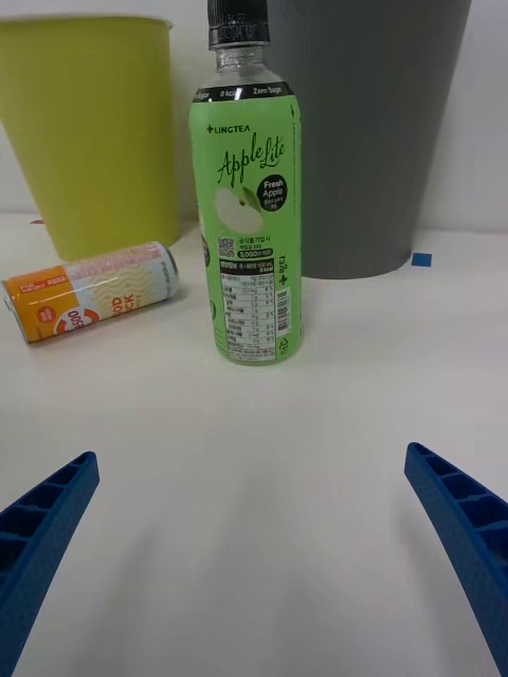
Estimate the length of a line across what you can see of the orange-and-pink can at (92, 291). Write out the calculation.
Physical size ≈ 5.1 cm
Edges: (83, 260), (101, 320)
Size in pixels = √((101 − 83)² + (320 − 260)²) = 63 px
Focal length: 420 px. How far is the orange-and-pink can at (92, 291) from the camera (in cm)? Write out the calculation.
Distance from the camera = focal length × physical size ÷ size in pixels = 420 × 5.1 ÷ 63 = 34.0 cm
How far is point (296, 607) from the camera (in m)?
0.155
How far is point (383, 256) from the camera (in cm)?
39.5
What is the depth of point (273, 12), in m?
0.291
